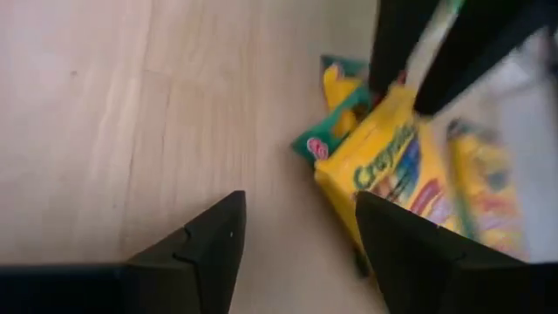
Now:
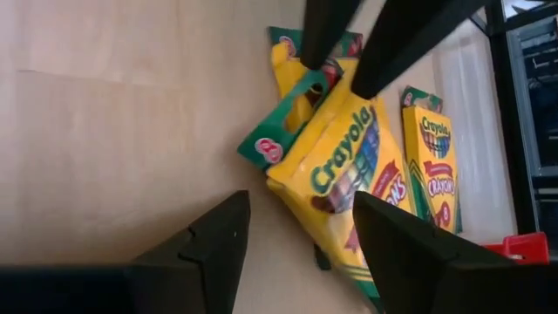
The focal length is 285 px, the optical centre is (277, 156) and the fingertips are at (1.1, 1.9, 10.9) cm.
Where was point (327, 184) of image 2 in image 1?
[368, 184]
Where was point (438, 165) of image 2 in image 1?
[494, 199]
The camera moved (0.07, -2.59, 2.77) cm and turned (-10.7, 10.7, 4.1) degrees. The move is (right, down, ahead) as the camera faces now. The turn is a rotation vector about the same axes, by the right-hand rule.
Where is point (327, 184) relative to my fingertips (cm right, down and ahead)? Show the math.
Match in image 1: (368, 184)
Lens distortion: small
Without the rotation = (368, 184) rotated by (10.7, -10.7, -4.1) degrees = (312, 126)
Parallax in y = 126 − 184 = -58 px
Pixels from centre = 126 − 156 = -30 px
Depth = (focal length × move down − pixels from centre × move ahead) / parallax = (285 × (-2.59) − (-30) × 2.77) / (-58) = (-738.15 − (-83.1)) / (-58) = -655.05 / (-58) = 11.3 cm
Right of the camera = (x − centre x) × depth / focal length = (327 − 277) × 11.3 / 285 = 2.0 cm
Down from the camera = (y − centre y) × depth / focal length = (184 − 156) × 11.3 / 285 = 1.1 cm
Offset = (right, down, depth) − fingertips = (2.0, 1.1, 11.3) − (1.1, 1.9, 10.9) = (0.9, -0.8, 0.4) cm
Between the fingers? maybe
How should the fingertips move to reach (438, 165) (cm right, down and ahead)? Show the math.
Match in image 1: (494, 199)
Lens distortion: small
Without the rotation = (494, 199) rotated by (10.7, -10.7, -4.1) degrees = (419, 132)
Parallax in y = 132 − 165 = -33 px
Pixels from centre = 132 − 156 = -24 px
Depth = (focal length × move down − pixels from centre × move ahead) / parallax = (285 × (-2.59) − (-24) × 2.77) / (-33) = (-738.15 − (-66.48)) / (-33) = -671.67 / (-33) = 20.4 cm
Right of the camera ≈ 11.7 cm
Down from the camera ≈ 0.7 cm
Offset = (right, down, depth) − fingertips = (11.7, 0.7, 20.4) − (1.1, 1.9, 10.9) = (10.6, -1.2, 9.5) cm
Between the fingers? no
